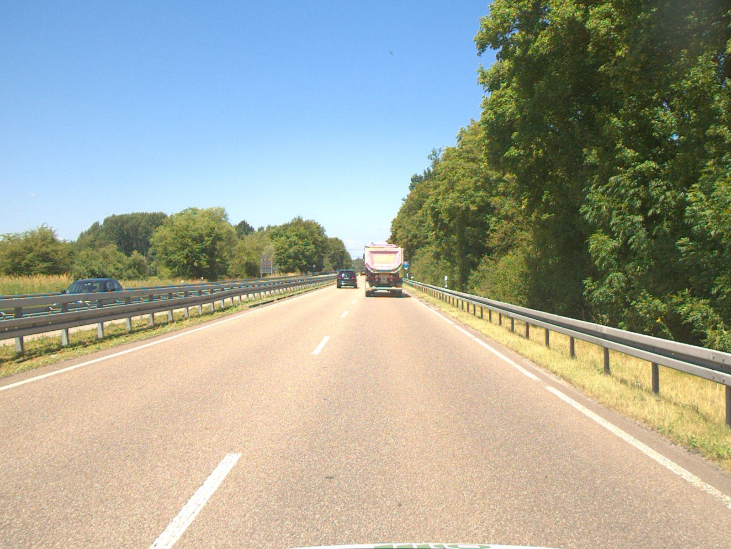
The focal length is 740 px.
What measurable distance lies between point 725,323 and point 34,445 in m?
10.6

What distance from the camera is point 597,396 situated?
9.38 m

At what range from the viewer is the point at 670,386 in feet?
33.9

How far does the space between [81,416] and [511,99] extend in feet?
63.0

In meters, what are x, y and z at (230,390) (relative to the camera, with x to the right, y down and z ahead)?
(-1.78, 1.47, 9.87)

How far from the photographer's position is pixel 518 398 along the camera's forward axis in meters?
9.29

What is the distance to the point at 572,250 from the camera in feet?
80.0

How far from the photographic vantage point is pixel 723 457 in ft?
20.2

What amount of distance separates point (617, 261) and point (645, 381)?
335 inches

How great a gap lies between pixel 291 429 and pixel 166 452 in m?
1.36

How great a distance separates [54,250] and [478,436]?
2329 inches

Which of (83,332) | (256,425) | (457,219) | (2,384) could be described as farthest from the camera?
(457,219)

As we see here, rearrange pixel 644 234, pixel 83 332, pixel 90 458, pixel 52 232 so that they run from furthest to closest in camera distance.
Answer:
pixel 52 232 > pixel 83 332 > pixel 644 234 > pixel 90 458

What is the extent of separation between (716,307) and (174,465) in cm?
1018

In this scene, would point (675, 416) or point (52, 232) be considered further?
point (52, 232)

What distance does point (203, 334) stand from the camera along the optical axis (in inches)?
738

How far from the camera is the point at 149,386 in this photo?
1024 cm

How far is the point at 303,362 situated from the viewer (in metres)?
13.1

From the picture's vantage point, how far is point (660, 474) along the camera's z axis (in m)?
5.74

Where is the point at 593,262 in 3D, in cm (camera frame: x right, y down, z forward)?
(617, -30, 1972)

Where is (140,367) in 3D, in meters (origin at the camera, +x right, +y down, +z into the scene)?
(-3.71, 1.46, 12.35)

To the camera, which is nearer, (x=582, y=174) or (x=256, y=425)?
(x=256, y=425)

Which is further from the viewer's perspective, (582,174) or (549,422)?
(582,174)
